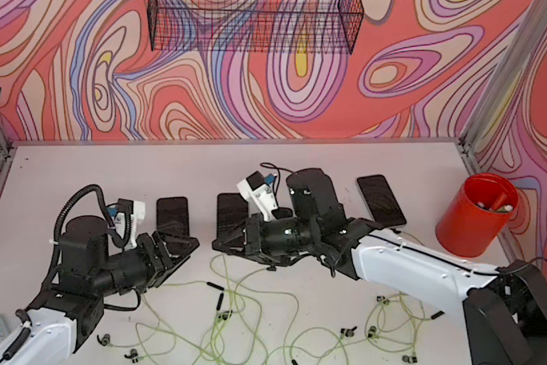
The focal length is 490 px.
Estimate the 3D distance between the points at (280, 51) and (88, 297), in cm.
69.2
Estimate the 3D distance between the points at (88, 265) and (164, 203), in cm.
47.0
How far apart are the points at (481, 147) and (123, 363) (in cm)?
100.2
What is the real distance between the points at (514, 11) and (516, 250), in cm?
50.9
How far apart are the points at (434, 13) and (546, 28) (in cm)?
22.1
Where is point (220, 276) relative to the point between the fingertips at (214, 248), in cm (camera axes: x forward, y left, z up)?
14.3, -1.1, -7.3
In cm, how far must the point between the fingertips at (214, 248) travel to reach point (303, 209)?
18.3
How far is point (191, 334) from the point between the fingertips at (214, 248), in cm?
18.8
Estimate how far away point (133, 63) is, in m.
1.094
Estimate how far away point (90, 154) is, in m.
1.250
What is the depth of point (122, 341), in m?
0.907
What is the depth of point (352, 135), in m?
1.258
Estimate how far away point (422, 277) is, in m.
0.563
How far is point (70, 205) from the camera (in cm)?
64.4
